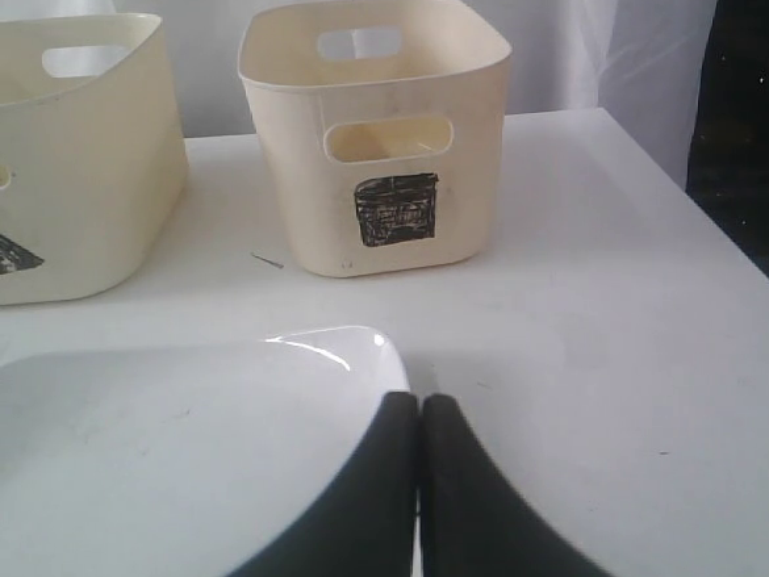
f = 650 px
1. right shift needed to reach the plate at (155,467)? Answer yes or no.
No.
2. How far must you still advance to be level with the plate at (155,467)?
17.3 centimeters.
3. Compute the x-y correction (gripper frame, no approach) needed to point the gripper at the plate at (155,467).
Left 13.1 centimeters; down 14.1 centimeters.
